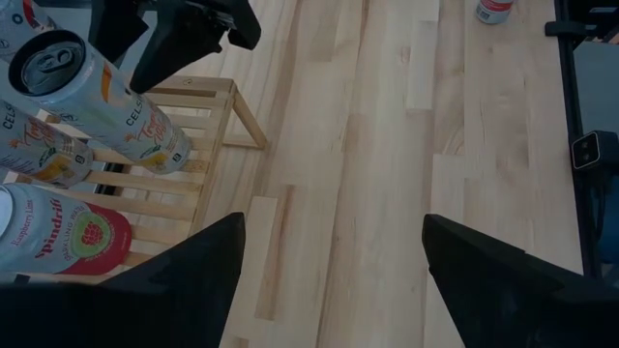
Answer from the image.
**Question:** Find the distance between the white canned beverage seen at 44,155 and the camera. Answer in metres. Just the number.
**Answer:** 0.304

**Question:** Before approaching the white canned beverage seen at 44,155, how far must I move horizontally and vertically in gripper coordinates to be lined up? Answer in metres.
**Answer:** left 0.274; down 0.028

